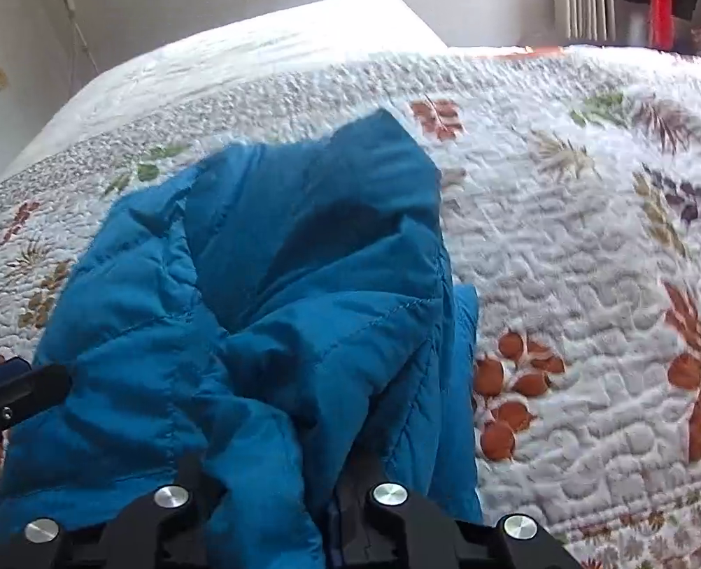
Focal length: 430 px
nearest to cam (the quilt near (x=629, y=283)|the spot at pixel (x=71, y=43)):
The quilt near (x=629, y=283)
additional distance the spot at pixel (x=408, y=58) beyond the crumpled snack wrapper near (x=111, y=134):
Can't see any crumpled snack wrapper
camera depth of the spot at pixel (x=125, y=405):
5.5 inches
